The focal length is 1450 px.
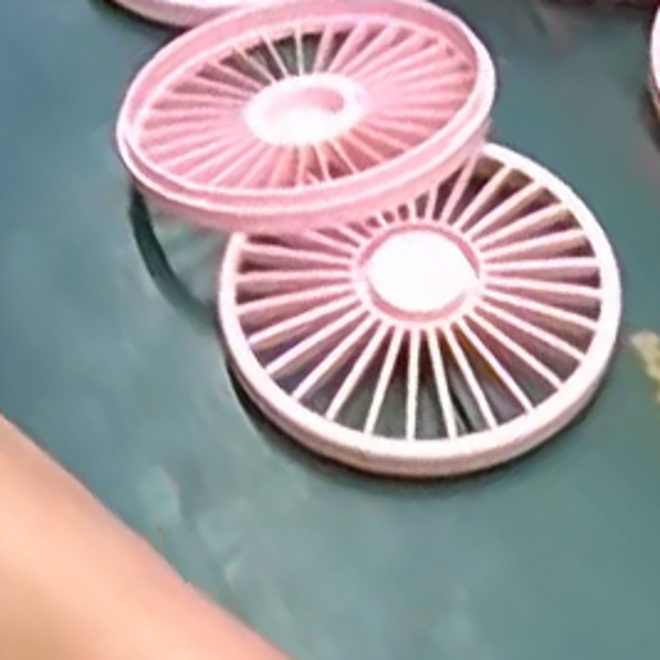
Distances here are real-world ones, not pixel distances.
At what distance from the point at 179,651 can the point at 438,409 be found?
0.114 meters

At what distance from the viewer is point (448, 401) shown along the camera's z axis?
0.311 m

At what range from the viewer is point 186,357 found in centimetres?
32.5

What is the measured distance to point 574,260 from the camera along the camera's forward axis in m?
0.330

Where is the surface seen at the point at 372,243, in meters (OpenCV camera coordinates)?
(0.010, -0.020, 0.330)

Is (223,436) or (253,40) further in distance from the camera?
(253,40)

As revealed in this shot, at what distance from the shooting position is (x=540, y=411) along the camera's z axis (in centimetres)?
30.9

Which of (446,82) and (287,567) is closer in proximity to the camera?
(287,567)

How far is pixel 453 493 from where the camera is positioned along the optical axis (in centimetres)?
31.2

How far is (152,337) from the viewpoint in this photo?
1.076ft

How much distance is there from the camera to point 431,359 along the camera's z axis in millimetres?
314

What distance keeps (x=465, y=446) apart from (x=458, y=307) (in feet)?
0.107

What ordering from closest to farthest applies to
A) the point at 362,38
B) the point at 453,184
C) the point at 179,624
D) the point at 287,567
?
1. the point at 179,624
2. the point at 287,567
3. the point at 453,184
4. the point at 362,38

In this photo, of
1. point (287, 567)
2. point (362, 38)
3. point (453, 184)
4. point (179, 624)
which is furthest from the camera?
point (362, 38)

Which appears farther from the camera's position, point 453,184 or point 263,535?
point 453,184

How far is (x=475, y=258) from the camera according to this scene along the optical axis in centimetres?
32.6

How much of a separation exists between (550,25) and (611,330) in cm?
10.5

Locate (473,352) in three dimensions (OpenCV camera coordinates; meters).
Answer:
(0.031, 0.005, 0.316)

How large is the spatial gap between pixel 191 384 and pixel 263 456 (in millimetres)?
23

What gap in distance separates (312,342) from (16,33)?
13.5 centimetres

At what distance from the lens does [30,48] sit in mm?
384

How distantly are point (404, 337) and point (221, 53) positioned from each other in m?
0.107

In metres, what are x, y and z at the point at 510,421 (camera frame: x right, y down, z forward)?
(0.038, 0.019, 0.308)
